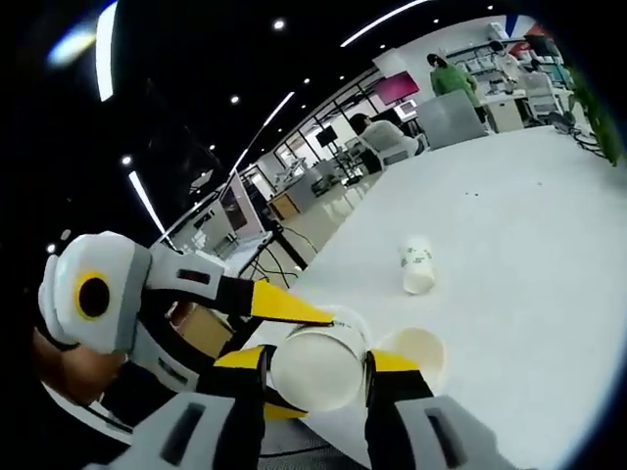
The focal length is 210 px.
**Question:** Note to self: check how much farther pixel 359,83 is from the camera than pixel 240,217.
**Answer:** Around 3.121 m.

**Question:** Note to self: check how much farther pixel 240,320 is from the camera than pixel 303,422.
**Answer:** Around 1.610 m.

**Question:** Note to self: check how much farther pixel 256,339 is from the camera than pixel 204,295.
**Answer:** Around 0.409 m.

